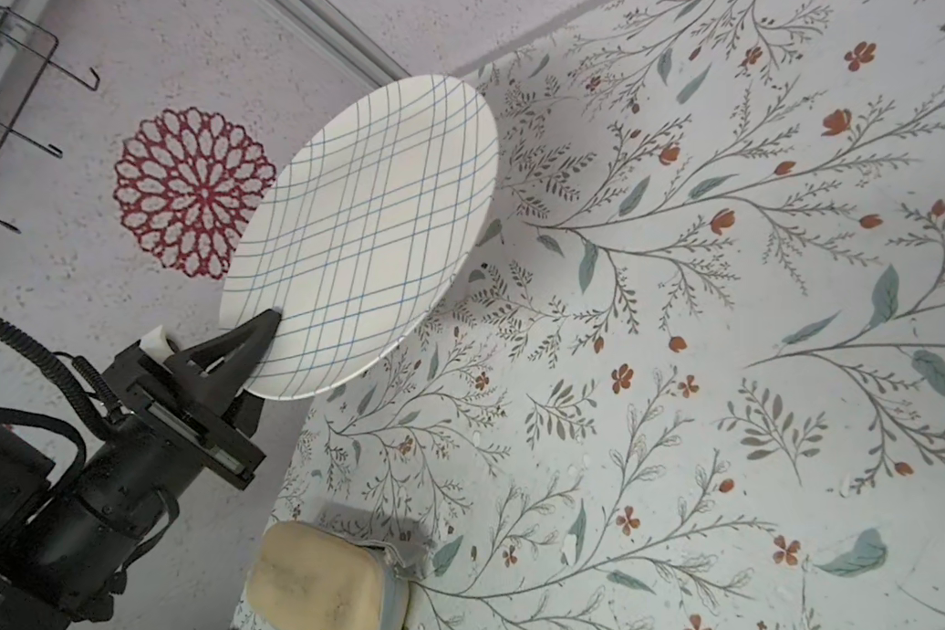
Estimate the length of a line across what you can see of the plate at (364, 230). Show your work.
Actual size ≈ 21.4 cm
Edges: (274, 337), (479, 94)
Size in the image = √((479 - 274)² + (337 - 94)²) = 318 px
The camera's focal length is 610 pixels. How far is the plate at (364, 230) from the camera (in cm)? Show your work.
Distance = focal length × actual size / size in the image = 610 × 21.4 / 318 = 41.1 cm
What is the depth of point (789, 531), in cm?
27.2
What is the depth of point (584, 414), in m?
0.380
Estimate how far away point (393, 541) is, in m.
0.463
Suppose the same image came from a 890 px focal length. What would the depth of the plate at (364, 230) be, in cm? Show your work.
Distance = focal length × actual size / size in the image = 890 × 21.4 / 318 = 59.9 cm
